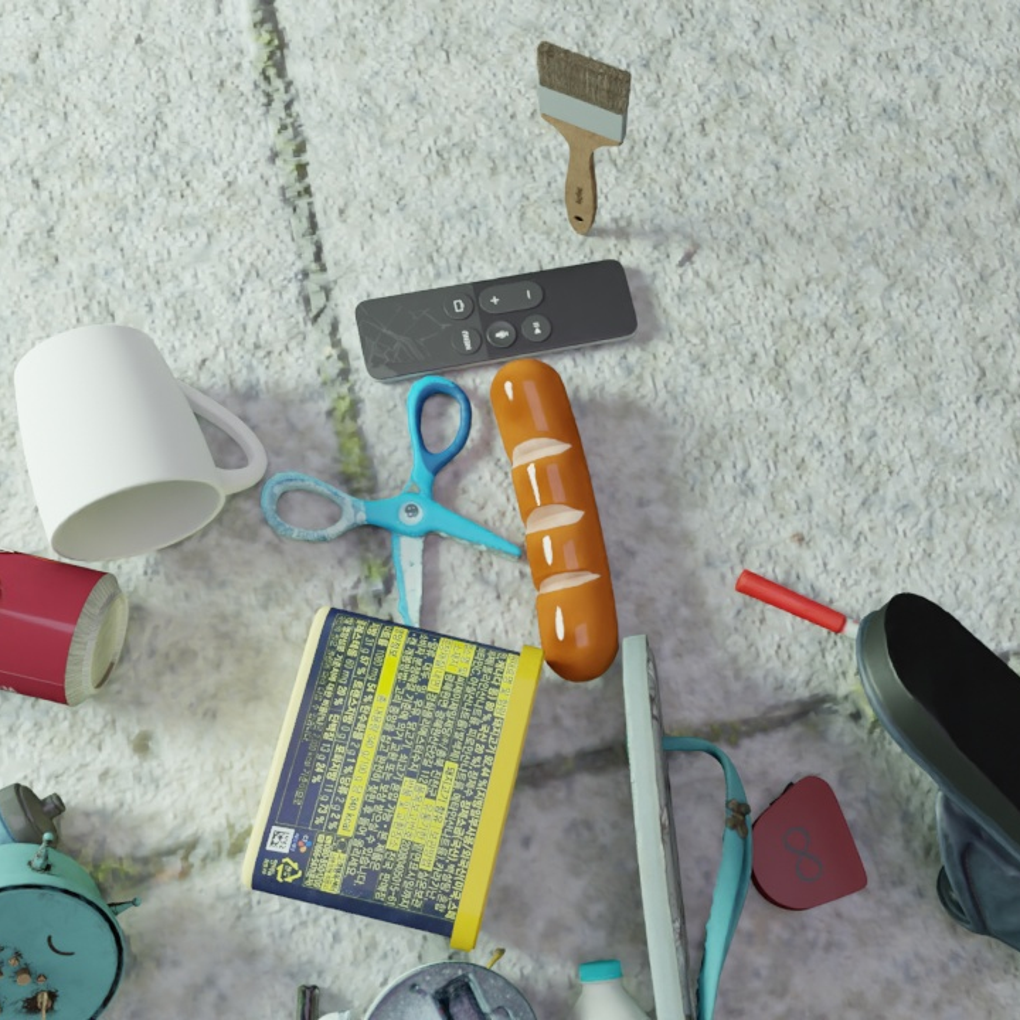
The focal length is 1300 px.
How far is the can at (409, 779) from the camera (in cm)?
59.4
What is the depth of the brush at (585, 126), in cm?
64.0
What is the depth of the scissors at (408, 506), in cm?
65.8
